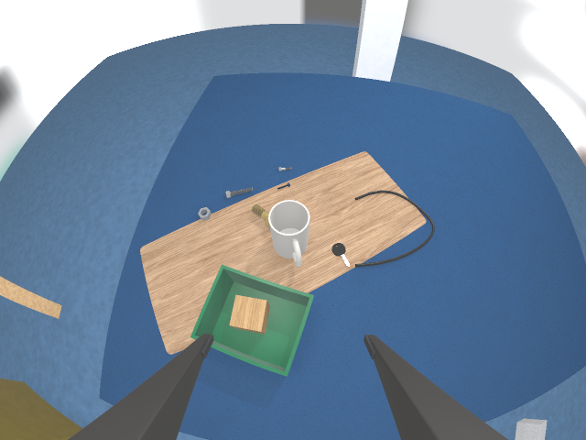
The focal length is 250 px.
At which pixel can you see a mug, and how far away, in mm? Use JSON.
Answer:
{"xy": [289, 223], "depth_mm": 503}

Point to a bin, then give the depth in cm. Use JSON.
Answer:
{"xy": [251, 342], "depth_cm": 40.3}

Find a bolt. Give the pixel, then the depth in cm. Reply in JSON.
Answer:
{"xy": [261, 214], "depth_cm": 51.3}

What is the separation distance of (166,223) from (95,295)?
1.16 m

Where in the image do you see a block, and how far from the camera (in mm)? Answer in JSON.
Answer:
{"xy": [250, 314], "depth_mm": 379}

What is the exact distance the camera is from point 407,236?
51.0 cm

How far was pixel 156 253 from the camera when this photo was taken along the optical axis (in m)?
0.49

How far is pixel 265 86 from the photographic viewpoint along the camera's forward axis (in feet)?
2.73

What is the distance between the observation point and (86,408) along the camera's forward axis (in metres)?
0.75

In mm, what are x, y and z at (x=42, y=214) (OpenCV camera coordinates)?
(-2280, -46, 1424)

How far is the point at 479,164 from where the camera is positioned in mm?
635

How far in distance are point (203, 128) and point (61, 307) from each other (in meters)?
1.55

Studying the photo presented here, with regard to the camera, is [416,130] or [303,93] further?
[303,93]

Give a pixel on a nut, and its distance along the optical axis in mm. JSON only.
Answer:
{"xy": [206, 215], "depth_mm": 527}

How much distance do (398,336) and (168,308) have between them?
0.45 meters

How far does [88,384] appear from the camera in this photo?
83.4cm

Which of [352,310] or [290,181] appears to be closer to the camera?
[352,310]

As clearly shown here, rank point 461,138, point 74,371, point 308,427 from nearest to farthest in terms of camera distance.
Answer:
1. point 308,427
2. point 461,138
3. point 74,371

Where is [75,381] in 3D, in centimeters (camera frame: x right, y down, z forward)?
(-128.3, 95.4, 82.3)

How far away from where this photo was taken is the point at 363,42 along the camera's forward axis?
5.623 feet

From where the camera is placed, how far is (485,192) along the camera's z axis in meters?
0.58

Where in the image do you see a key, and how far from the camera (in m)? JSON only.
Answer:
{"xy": [340, 252], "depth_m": 0.491}

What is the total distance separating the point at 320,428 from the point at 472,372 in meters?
0.33
